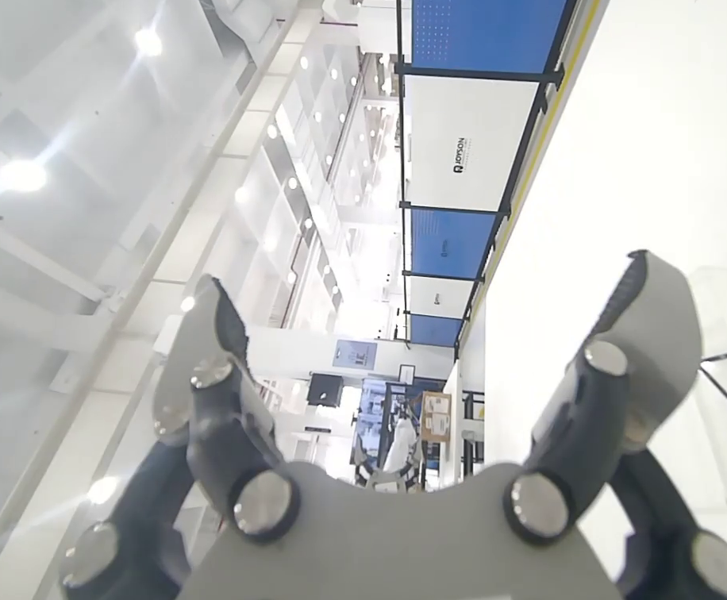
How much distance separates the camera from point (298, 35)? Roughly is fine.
27 ft
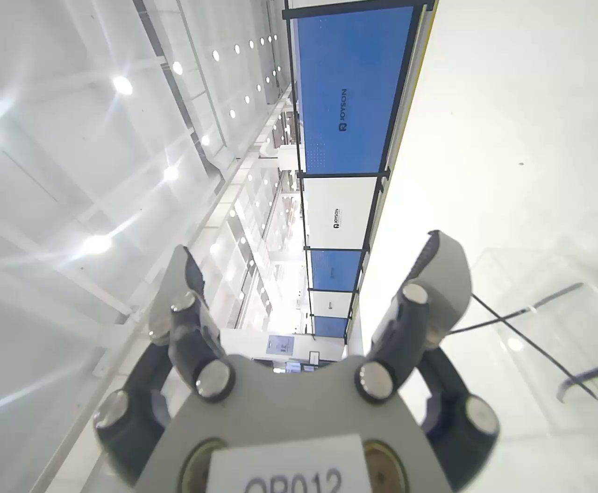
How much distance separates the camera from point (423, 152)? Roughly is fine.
1 ft
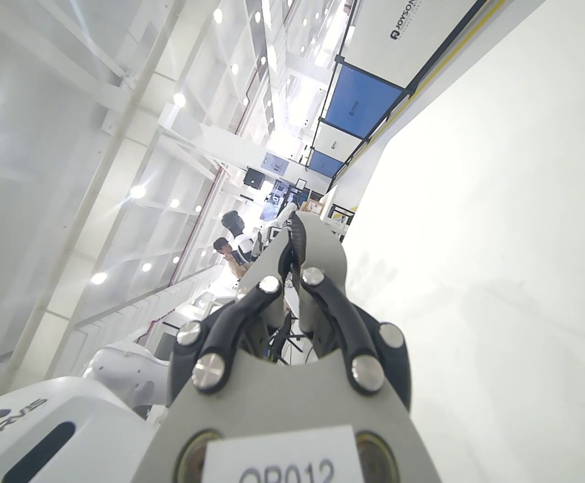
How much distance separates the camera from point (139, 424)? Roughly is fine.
1 ft
